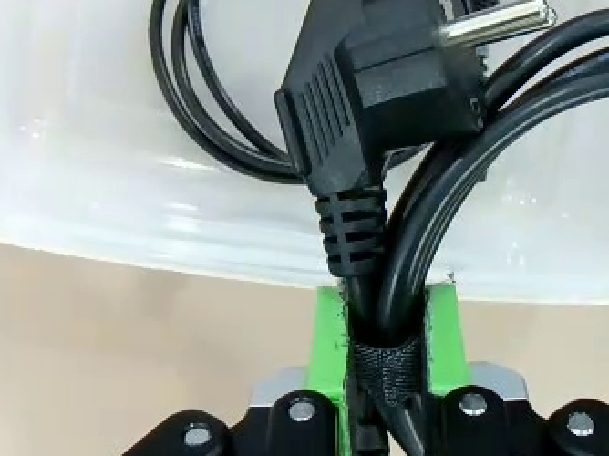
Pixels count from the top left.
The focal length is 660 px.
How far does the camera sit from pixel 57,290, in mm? Depth: 347 mm.
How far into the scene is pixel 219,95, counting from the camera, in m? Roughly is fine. Close to 0.31 m.
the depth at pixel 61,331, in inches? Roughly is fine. Roughly 14 in.
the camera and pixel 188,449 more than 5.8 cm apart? Yep.
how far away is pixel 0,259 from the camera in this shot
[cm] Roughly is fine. That's 34 cm.
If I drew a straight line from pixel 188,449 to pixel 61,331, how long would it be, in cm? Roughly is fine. Best guess: 27 cm.
